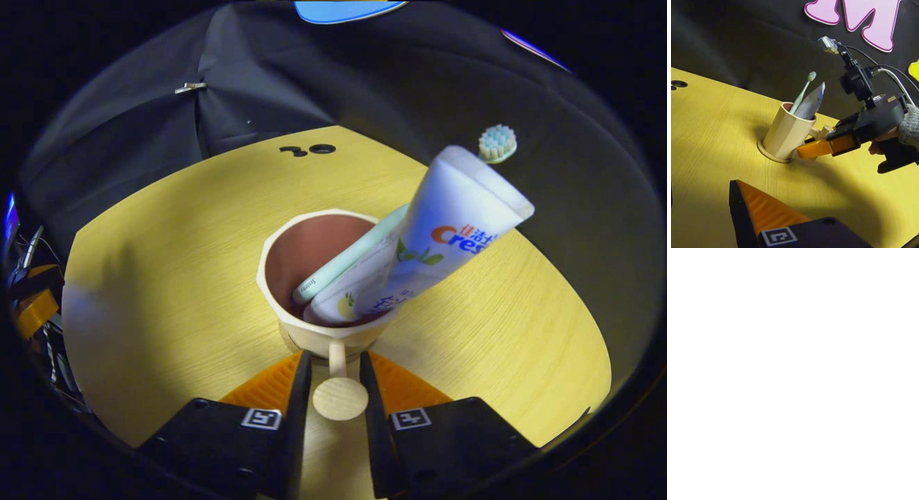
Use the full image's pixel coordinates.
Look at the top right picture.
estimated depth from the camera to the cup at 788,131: 35.7cm
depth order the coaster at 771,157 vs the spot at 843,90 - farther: the spot at 843,90
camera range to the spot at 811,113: 36.8cm
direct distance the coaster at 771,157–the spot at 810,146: 8.2cm
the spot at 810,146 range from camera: 36.7cm
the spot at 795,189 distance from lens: 33.3cm
